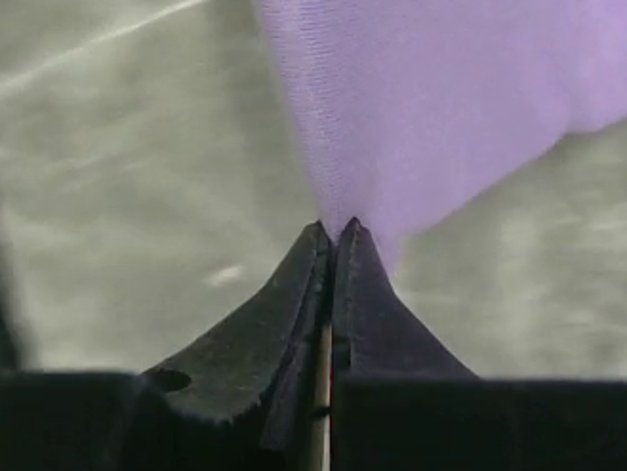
**Question:** Give the depth of pixel (452, 0) relative to the camera. Answer in m.
**Answer:** about 0.196 metres

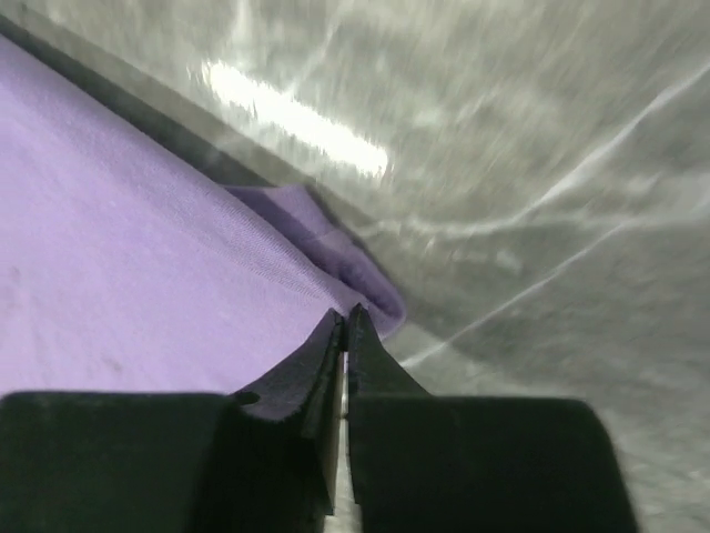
**Question:** Give the depth of pixel (57, 499) relative to the camera. Answer in m.
**Answer:** about 0.029 metres

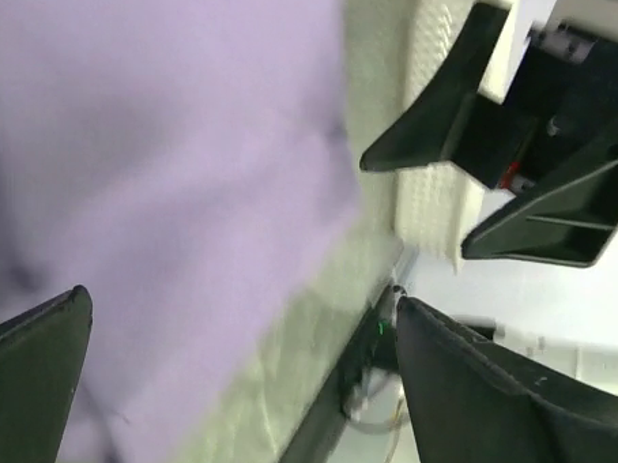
**Question:** Give the depth of pixel (44, 0) relative to the camera. Answer in m.
**Answer:** about 0.156 metres

